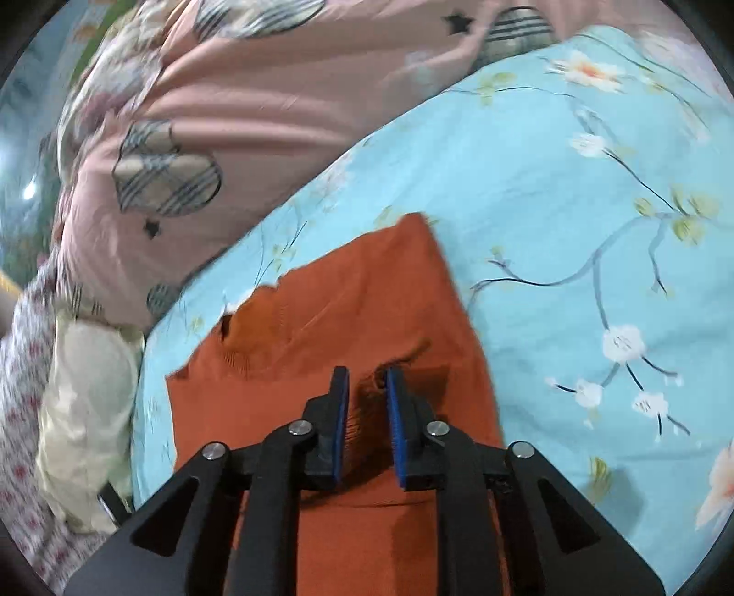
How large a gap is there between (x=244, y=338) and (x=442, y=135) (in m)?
0.33

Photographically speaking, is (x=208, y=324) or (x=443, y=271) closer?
(x=443, y=271)

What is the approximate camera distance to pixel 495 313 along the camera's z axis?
0.17m

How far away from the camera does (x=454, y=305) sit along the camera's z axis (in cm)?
18.2

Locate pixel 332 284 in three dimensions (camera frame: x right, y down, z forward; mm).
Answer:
(-28, -16, 253)

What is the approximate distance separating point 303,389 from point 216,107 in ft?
1.22

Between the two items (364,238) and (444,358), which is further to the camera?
(364,238)

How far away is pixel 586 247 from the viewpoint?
0.473 feet

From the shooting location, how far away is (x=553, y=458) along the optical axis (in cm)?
11.2

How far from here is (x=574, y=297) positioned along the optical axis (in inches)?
5.58

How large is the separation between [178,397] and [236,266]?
9.13 inches

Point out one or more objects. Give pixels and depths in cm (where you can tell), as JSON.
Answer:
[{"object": "cream pillow", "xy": [87, 422]}, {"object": "sweater", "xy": [349, 298], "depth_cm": 23.7}]

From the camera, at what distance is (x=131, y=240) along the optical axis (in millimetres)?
372

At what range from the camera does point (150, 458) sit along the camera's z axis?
395mm

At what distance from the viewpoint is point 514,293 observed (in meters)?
0.17

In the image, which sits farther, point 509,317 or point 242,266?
point 242,266

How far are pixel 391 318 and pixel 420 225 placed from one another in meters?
0.07

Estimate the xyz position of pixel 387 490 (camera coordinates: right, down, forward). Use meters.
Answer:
(0.014, 0.117, 0.145)
